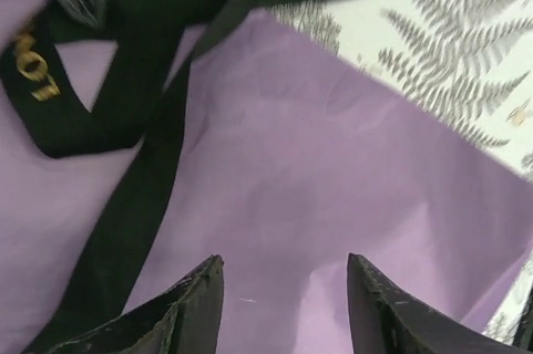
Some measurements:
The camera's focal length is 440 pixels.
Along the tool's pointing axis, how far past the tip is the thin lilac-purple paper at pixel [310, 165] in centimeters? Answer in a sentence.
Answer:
The thin lilac-purple paper is 5.6 centimetres ahead.
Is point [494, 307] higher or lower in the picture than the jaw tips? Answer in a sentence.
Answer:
In the picture, point [494, 307] appears lower than the jaw tips.
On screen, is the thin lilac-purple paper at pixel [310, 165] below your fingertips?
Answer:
No.
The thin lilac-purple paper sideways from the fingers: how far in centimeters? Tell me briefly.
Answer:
Just about 1.2 centimetres to the right.
